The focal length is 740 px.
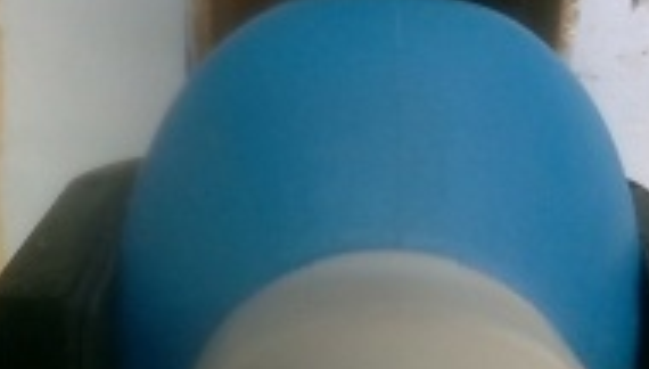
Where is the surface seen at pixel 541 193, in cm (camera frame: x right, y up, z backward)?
(2.2, -0.1, -7.7)

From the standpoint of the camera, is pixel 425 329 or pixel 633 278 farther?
pixel 633 278

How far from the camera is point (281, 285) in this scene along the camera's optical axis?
0.219 feet

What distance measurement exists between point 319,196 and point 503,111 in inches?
0.89

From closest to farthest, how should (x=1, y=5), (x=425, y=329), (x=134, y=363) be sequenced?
(x=425, y=329)
(x=134, y=363)
(x=1, y=5)

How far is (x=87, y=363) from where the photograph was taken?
7.3 centimetres

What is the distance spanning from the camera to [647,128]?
0.361m

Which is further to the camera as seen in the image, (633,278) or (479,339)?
(633,278)

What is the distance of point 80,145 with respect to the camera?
37.5cm

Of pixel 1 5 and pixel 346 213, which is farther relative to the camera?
pixel 1 5

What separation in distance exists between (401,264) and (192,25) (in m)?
0.141

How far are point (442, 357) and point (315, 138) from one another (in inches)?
1.06

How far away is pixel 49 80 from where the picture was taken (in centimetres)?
36.9

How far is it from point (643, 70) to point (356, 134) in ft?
1.049

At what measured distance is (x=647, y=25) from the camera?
35.0 centimetres

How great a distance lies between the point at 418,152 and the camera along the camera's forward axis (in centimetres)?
7.4

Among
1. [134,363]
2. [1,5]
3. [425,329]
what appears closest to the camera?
[425,329]

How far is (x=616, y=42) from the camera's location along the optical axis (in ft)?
1.156

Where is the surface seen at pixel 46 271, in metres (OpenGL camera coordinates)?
(-0.028, -0.009, -0.074)

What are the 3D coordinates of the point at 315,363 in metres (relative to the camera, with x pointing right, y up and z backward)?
(-0.001, -0.013, -0.056)

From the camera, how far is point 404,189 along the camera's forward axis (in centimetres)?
7.2

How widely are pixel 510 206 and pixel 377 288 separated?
20 mm
